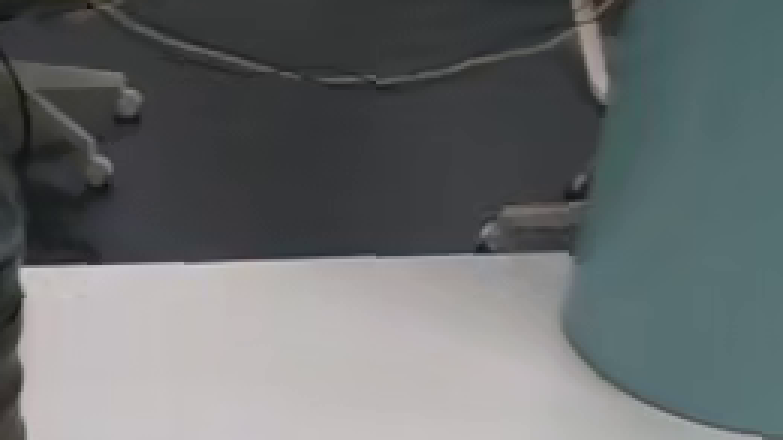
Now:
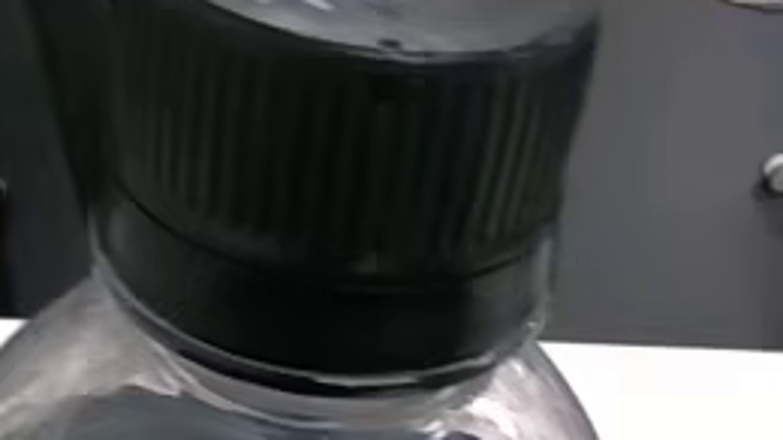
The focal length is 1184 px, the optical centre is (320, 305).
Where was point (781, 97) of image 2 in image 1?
[493, 180]
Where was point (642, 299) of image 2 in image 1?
hidden
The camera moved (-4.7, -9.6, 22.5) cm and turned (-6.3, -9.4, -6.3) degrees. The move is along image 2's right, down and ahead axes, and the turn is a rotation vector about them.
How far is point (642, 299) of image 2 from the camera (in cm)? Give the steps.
Same point in image 1: hidden, so can't triangulate
Estimated depth ≈ 180.8 cm
